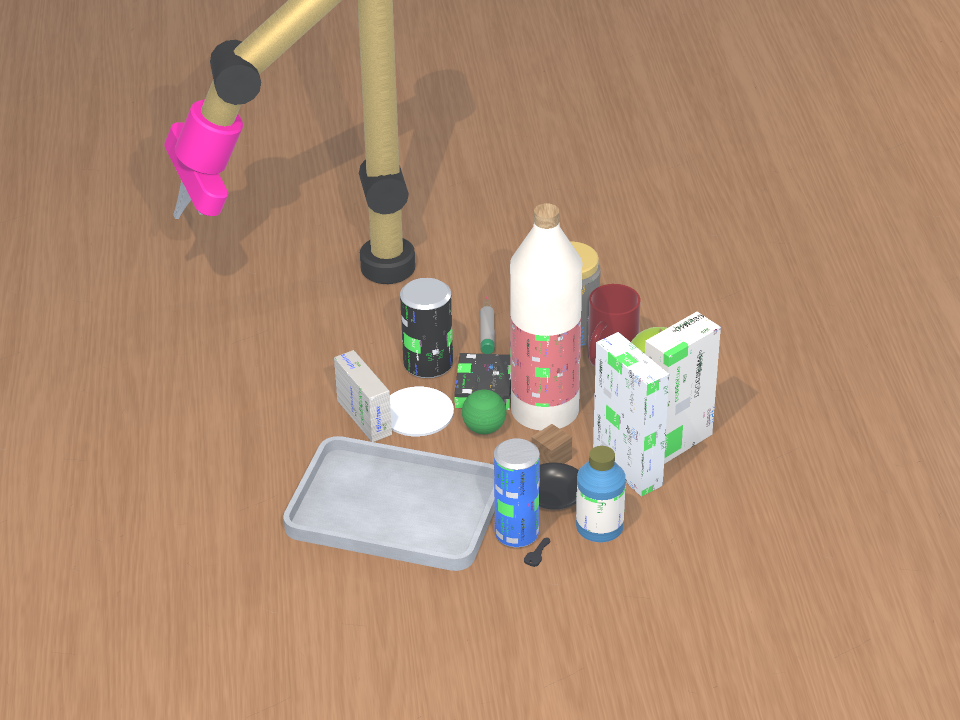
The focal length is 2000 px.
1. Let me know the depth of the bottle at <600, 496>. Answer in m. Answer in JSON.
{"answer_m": 2.3}
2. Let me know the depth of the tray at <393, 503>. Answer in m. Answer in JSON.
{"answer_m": 2.5}
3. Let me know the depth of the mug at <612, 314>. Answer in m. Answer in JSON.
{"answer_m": 2.6}
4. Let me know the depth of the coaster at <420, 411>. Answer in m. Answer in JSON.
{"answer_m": 2.6}
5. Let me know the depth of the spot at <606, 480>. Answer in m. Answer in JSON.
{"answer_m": 2.3}
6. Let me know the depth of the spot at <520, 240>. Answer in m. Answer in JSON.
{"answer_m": 2.9}
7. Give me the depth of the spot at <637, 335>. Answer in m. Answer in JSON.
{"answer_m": 2.6}
